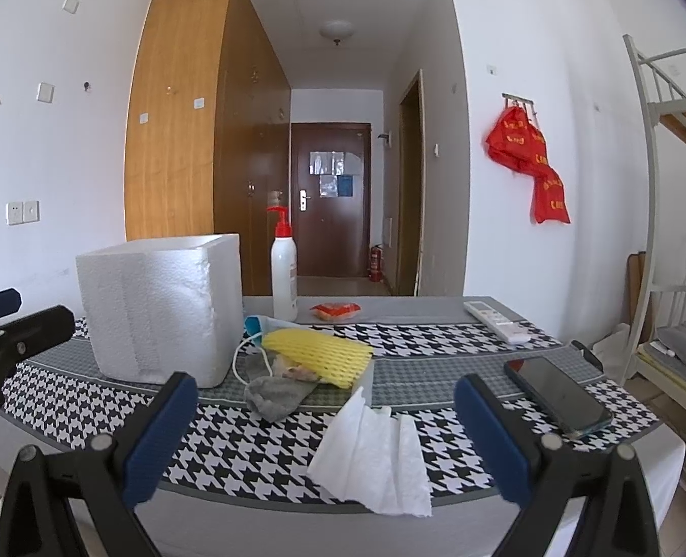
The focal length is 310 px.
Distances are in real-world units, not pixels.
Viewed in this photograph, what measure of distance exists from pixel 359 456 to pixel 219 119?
5.546 feet

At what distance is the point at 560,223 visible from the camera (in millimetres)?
1395

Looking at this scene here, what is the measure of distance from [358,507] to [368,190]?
3.955m

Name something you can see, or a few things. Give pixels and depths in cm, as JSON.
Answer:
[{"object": "bench", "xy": [426, 346], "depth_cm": 45.2}, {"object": "tissue", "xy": [376, 453], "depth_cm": 23.2}]

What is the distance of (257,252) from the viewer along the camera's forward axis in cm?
239.5

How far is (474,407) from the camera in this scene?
0.291ft

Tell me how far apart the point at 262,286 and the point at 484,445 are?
2591 millimetres

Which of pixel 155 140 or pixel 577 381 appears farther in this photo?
pixel 155 140

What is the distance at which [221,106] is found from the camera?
1411 mm

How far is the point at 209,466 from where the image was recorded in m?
0.206

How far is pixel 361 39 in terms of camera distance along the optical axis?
2272 millimetres

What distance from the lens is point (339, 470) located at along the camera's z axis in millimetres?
198

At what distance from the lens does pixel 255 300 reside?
66.2cm

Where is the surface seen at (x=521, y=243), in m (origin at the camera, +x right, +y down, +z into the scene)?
(0.925, -0.183, 1.420)

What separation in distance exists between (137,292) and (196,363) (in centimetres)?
10.2

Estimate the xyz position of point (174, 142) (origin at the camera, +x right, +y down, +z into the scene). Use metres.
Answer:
(-0.884, -0.737, 1.371)

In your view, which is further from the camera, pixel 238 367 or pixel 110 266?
pixel 238 367

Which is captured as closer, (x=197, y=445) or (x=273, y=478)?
(x=273, y=478)
